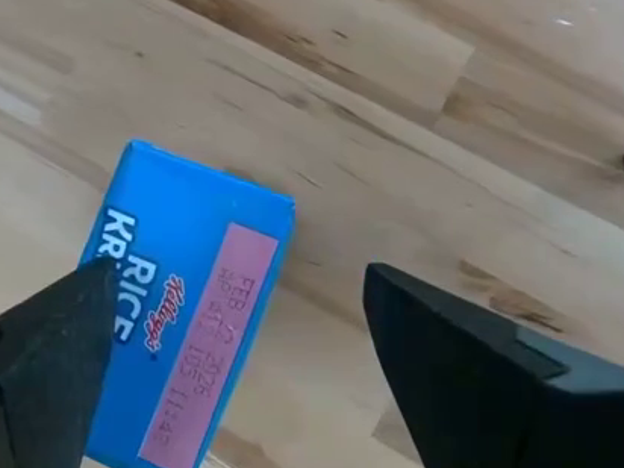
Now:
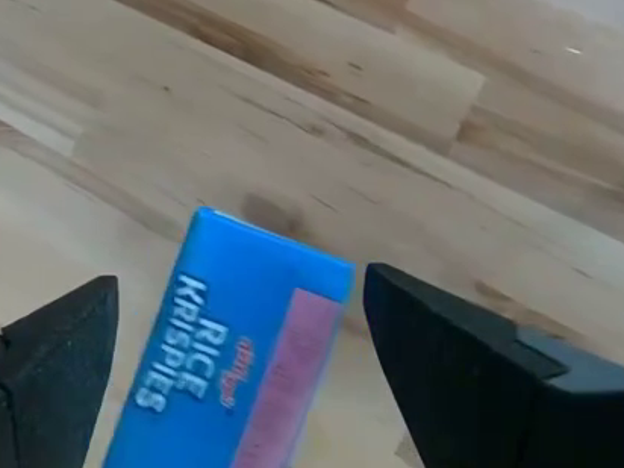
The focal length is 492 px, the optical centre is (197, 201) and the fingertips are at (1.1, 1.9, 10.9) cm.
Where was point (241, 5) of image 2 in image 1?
out of view
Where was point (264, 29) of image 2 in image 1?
out of view
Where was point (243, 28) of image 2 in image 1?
out of view
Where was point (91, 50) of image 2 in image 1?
[59, 12]
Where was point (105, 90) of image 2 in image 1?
[75, 55]
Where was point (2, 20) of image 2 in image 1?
out of view
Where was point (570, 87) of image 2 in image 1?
[559, 59]
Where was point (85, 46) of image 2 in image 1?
[53, 7]
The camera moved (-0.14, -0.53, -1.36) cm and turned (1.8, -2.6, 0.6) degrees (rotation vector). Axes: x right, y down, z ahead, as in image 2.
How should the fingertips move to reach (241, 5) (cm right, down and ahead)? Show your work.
Same point in image 1: out of view, so can't triangulate
Depth by eye: about 25.4 cm
Right of the camera = (x - centre x) * depth / focal length = (241 - 197) * 25.4 / 492 = 2.3 cm
Down from the camera = (y - centre y) * depth / focal length = (5 - 201) * 25.4 / 492 = -10.1 cm
From the fingertips = (right, down, depth) - fingertips = (2.3, -10.1, 25.4) - (1.1, 1.9, 10.9) = (1.2, -12.0, 14.5) cm
Between the fingers? no
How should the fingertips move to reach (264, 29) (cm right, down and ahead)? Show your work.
Same point in image 1: out of view, so can't triangulate
Depth by eye: about 25.1 cm
Right of the camera = (x - centre x) * depth / focal length = (264 - 197) * 25.1 / 492 = 3.4 cm
Down from the camera = (y - centre y) * depth / focal length = (29 - 201) * 25.1 / 492 = -8.8 cm
From the fingertips = (right, down, depth) - fingertips = (3.4, -8.8, 25.1) - (1.1, 1.9, 10.9) = (2.3, -10.7, 14.2) cm
Between the fingers? no
